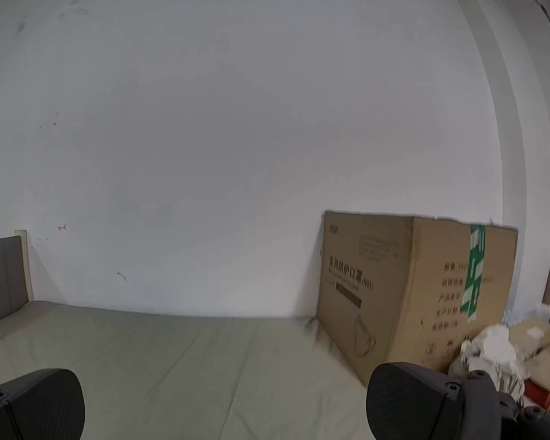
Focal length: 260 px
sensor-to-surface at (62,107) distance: 36.3 inches
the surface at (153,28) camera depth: 39.0 inches
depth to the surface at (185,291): 41.9 inches
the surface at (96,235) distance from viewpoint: 38.7 inches
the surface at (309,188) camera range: 45.2 inches
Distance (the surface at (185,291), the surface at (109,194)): 22.5 inches
